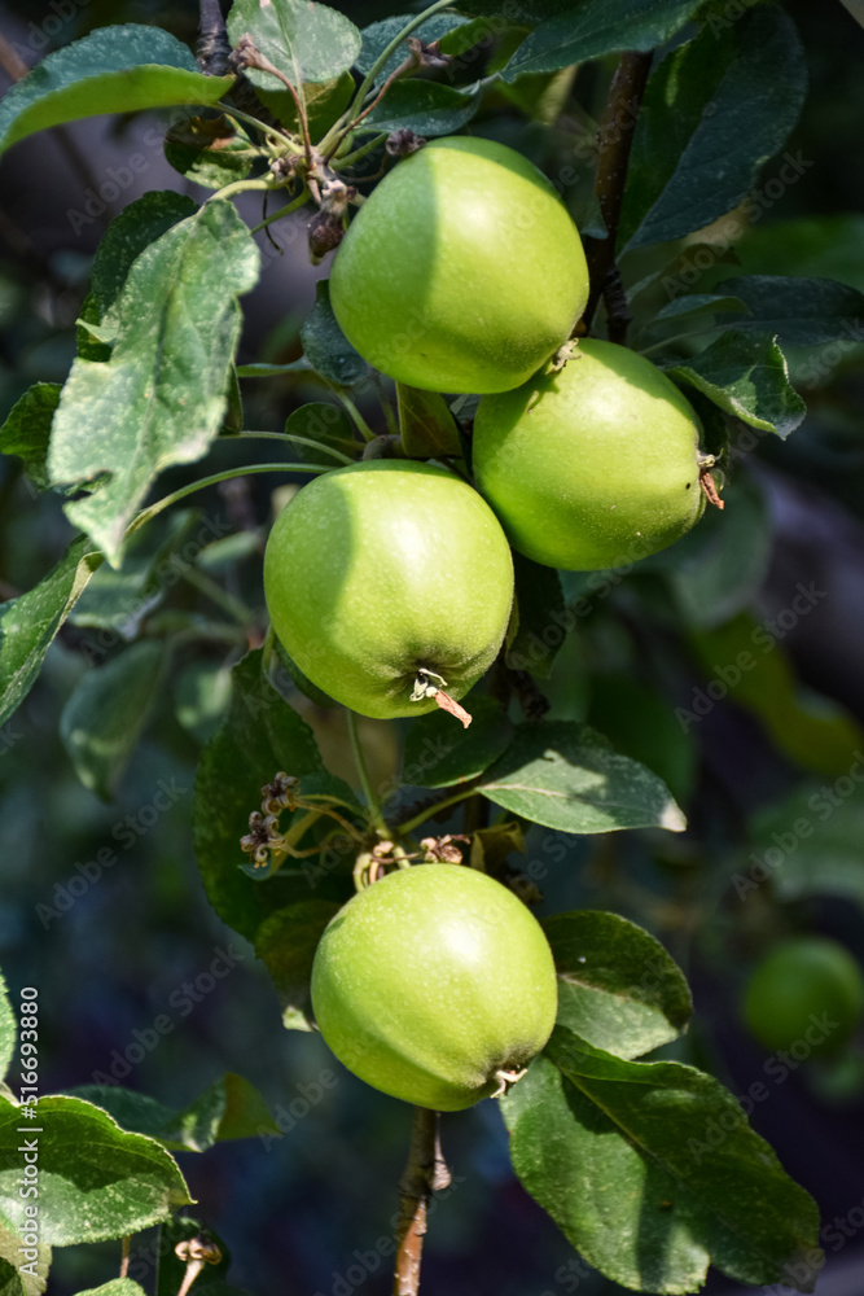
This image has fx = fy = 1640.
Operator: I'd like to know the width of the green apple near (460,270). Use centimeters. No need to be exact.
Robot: ~6 centimeters
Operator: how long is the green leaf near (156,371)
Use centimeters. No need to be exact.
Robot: ~9 centimeters
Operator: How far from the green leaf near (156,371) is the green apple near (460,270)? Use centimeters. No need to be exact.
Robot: ~8 centimeters
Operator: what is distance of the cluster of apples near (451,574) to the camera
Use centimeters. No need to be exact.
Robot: ~41 centimeters
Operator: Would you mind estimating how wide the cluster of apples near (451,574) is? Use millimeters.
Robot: ~101 millimeters
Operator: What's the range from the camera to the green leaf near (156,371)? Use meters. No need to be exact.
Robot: ~0.40 meters
